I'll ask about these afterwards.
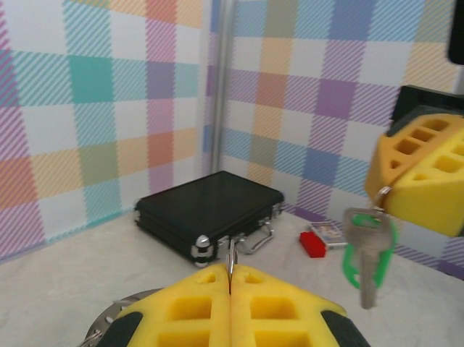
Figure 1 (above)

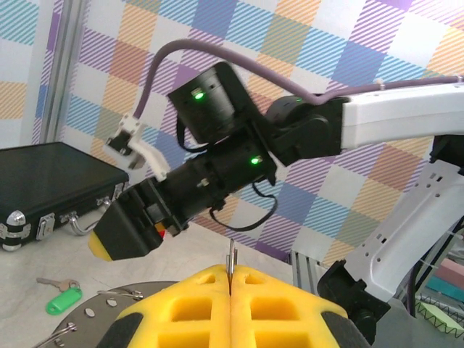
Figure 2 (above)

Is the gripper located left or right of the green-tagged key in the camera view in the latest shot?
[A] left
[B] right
B

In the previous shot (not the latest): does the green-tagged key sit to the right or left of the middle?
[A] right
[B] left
A

